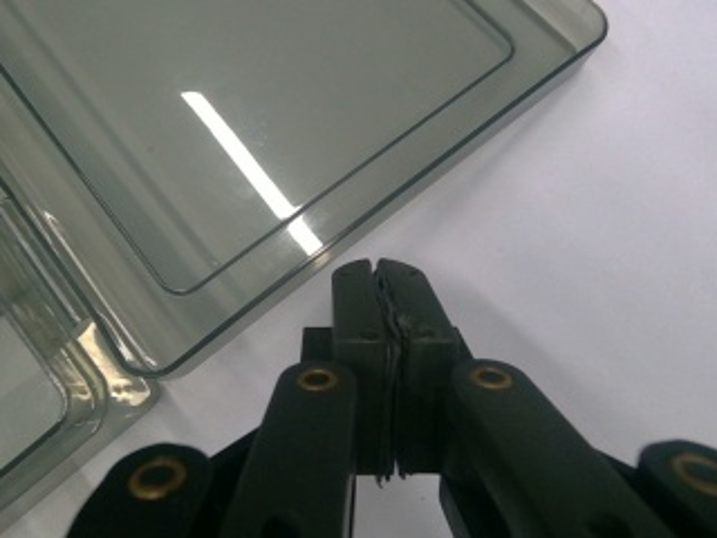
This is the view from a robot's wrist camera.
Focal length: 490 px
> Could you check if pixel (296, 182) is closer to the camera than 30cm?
yes
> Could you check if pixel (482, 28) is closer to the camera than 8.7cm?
no
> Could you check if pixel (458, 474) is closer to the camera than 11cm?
yes
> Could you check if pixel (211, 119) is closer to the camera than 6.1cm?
no
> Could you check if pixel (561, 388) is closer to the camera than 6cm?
no
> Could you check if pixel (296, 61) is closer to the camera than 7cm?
no
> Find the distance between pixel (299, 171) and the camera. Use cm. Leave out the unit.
13.1
